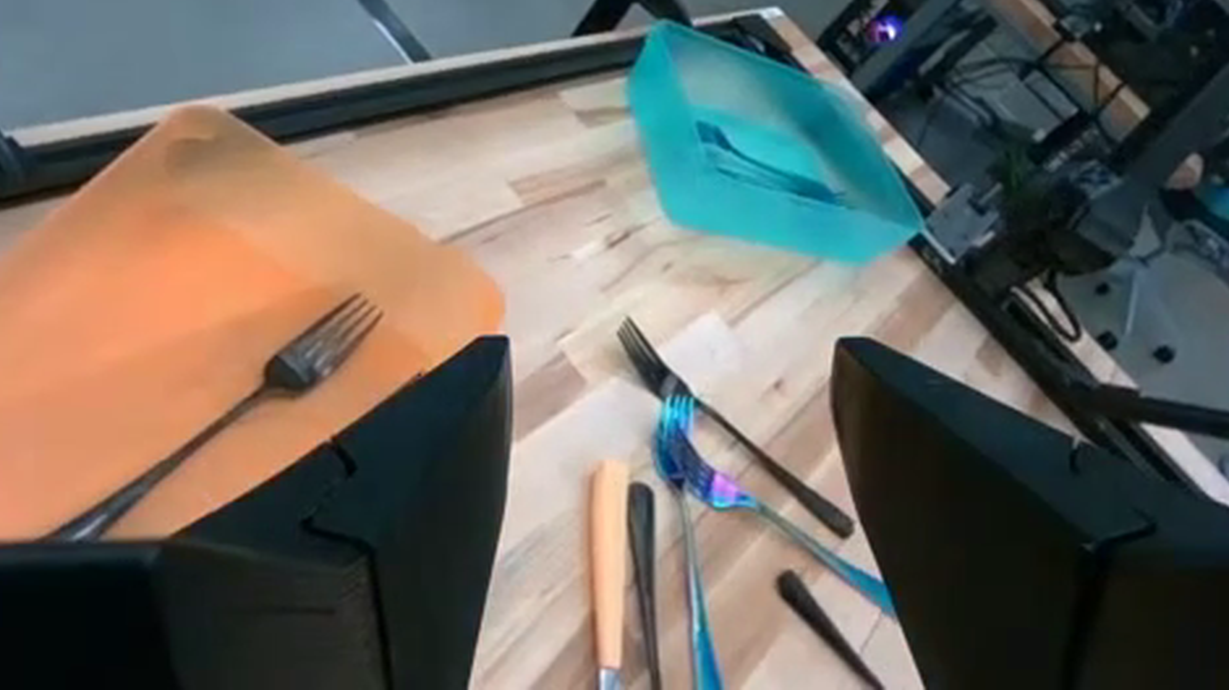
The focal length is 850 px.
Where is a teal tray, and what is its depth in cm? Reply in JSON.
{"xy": [759, 189], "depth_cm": 64.4}
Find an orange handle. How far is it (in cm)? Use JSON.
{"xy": [607, 508], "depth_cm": 45.0}
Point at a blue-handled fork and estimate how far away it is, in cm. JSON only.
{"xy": [707, 482], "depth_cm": 50.5}
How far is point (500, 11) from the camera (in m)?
2.25
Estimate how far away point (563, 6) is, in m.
2.43
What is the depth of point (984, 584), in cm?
7.2
